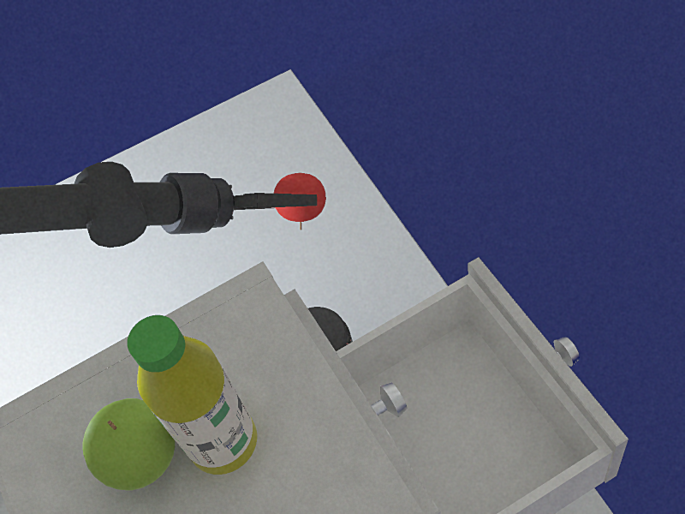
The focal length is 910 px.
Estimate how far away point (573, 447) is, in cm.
81.0
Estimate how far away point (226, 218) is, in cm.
104.1
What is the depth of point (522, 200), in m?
2.542
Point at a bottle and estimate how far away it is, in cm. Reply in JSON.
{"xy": [192, 396], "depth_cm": 53.6}
